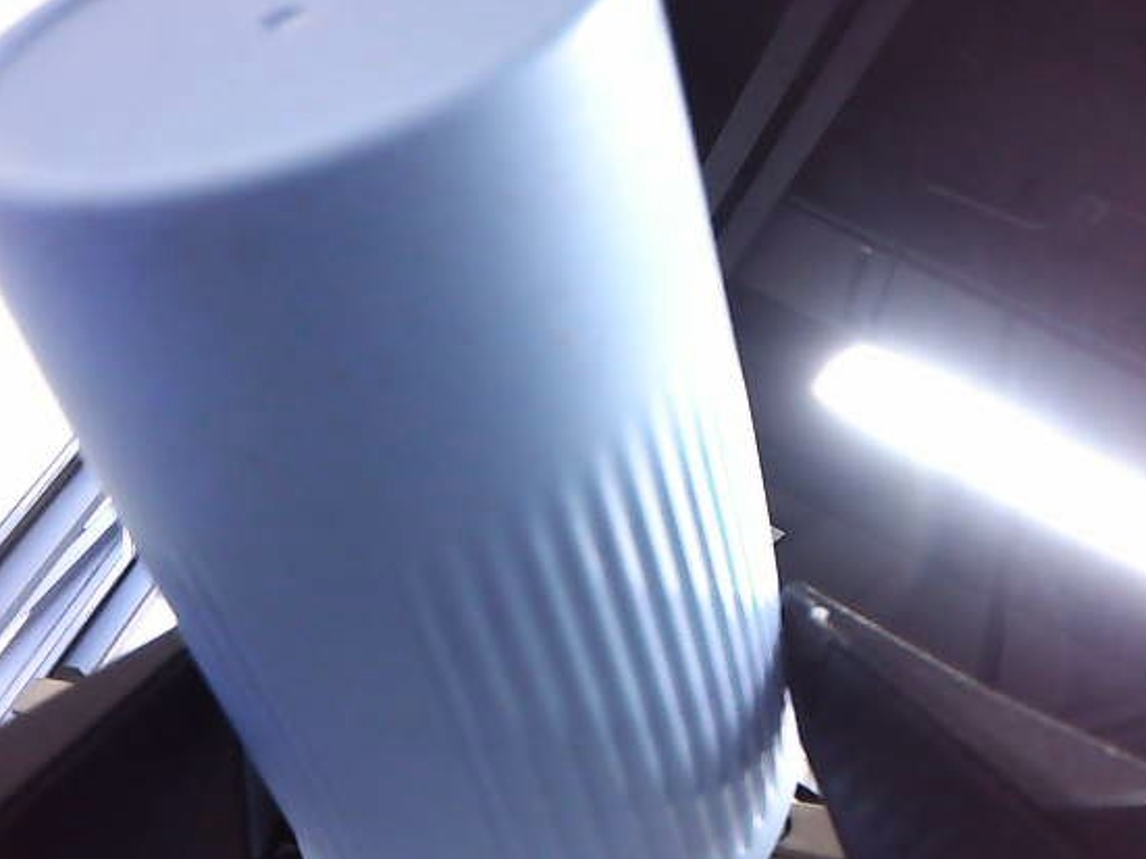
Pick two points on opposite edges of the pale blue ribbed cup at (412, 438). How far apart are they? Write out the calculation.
True span ≈ 6.4 cm
Opposite edges: (117, 502), (737, 369)
Apparent span = √((737 − 117)² + (502 − 369)²) = 634 px
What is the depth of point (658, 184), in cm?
8.4
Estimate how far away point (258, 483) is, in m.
0.081
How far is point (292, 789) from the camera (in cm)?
10.9
